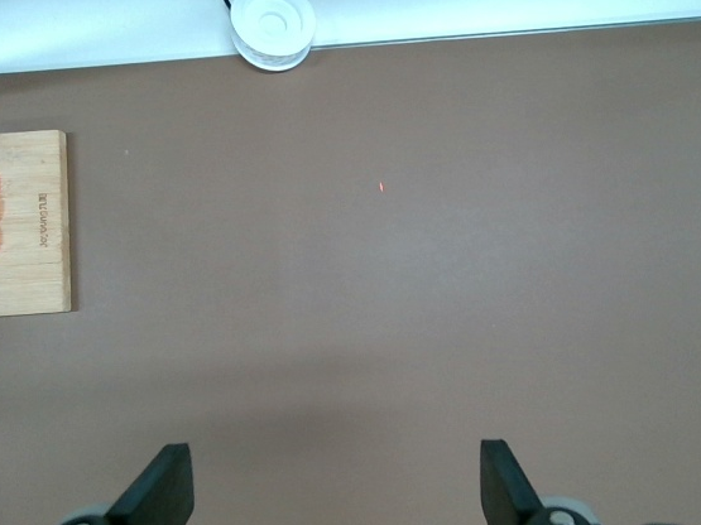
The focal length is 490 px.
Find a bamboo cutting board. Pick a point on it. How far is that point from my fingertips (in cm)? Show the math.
Where the fingertips would meet: at (337, 449), depth ≈ 16.4 cm
Bamboo cutting board: at (14, 197), depth ≈ 62.2 cm
Ahead = object depth − fingertip depth = 62.2 − 16.4 = 45.8 cm
Right of the fingertips ≈ -44.6 cm
Down from the fingertips ≈ -15.6 cm
Distance = √(ahead² + right² + down²) = √(45.8² + (-44.6)² + (-15.6)²) = 65.8 cm
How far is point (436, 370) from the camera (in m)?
0.627
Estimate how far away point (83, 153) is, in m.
0.645
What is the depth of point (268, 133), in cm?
64.5
